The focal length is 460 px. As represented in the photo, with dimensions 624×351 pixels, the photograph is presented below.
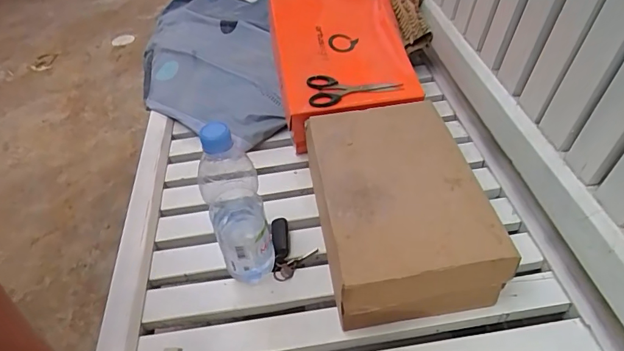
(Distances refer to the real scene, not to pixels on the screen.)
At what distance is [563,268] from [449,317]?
159 millimetres

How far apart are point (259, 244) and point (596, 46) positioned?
0.46 metres

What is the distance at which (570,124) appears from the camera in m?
0.55

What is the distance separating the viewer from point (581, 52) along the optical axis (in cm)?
53.5

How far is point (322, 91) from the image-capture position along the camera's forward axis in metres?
0.74

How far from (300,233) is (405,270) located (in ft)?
0.77

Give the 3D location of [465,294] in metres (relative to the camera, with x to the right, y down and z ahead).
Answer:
(0.176, 0.136, 0.525)

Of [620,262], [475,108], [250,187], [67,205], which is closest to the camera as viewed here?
[620,262]

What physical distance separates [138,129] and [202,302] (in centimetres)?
120.3

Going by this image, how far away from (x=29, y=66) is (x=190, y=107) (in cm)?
164.0

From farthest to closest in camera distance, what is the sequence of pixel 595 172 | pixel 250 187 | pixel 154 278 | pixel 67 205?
pixel 67 205
pixel 250 187
pixel 154 278
pixel 595 172

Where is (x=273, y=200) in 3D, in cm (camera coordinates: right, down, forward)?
(-6.2, 4.0, 73.6)

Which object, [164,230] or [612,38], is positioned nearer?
[612,38]

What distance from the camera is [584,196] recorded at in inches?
20.54

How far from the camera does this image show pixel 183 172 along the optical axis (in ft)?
2.64

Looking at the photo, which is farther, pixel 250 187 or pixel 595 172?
pixel 250 187

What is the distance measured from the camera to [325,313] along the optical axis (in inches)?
22.90

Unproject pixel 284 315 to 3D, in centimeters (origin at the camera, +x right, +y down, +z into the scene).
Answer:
(-3.5, 18.1, 58.7)

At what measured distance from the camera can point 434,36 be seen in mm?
915

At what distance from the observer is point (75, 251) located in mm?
1223

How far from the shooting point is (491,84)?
0.72 meters

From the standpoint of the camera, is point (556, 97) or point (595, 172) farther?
point (556, 97)

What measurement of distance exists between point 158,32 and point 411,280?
1.03 metres
